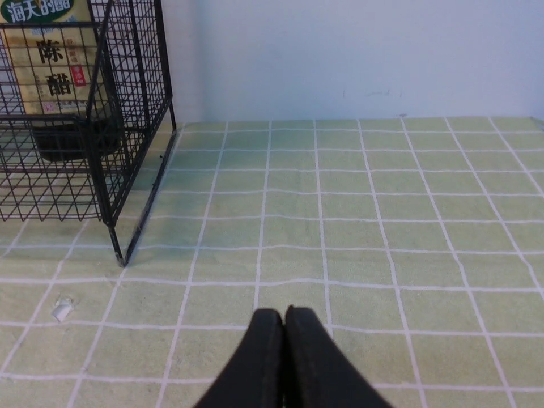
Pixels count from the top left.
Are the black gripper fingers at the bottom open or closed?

The gripper fingers look closed, with their tips together.

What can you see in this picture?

I can see a black wire mesh rack or basket with a labelled package in it, a tiled surface with a small white fleck on it, a pale wall and a black gripper.

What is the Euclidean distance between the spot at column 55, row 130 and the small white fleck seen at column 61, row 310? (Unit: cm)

14.8 centimetres

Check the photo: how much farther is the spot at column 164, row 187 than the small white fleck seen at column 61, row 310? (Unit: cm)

13.3 centimetres

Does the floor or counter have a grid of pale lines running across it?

Yes, pale lines divide the surface into a grid.

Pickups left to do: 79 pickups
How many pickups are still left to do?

There are 79 pickups left to do.

